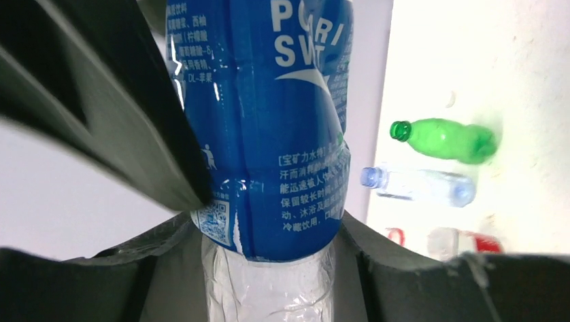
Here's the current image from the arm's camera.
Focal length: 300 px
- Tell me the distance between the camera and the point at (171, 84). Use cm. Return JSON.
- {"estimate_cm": 6.5}
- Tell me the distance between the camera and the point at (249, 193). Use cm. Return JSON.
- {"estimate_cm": 7.3}
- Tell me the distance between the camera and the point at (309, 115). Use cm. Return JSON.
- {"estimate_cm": 7.3}
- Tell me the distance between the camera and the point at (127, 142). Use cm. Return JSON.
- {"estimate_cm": 6.6}
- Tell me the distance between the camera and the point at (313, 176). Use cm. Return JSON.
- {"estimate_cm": 7.7}
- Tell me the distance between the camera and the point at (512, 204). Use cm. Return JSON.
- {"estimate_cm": 40.3}
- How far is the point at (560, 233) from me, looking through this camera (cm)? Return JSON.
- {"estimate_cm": 34.3}
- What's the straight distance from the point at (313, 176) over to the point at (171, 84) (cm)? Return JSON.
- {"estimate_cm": 4.0}
